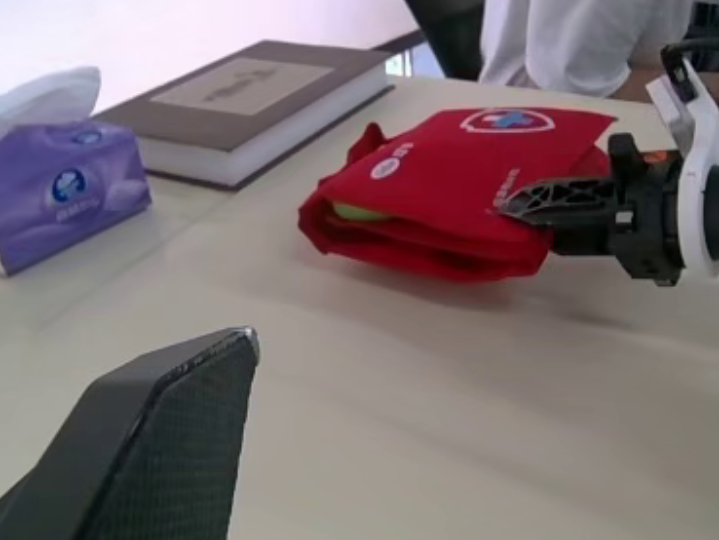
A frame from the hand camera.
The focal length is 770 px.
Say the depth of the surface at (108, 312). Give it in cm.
46.7 centimeters
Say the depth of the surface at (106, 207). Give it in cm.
55.8 centimeters
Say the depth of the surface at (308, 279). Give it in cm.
48.0 centimeters
